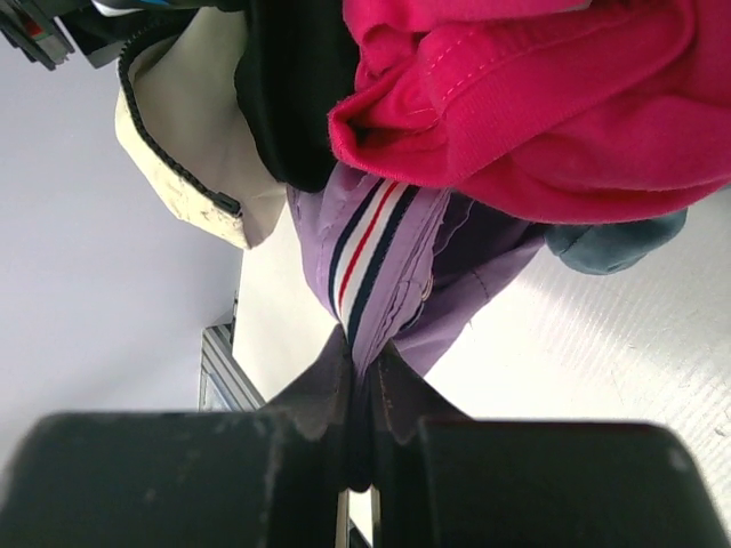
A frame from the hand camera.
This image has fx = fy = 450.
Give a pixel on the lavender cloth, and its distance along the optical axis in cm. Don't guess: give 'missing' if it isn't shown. 400,268, 11.5 cm
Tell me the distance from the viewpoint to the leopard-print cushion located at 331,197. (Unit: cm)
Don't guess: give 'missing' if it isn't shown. missing
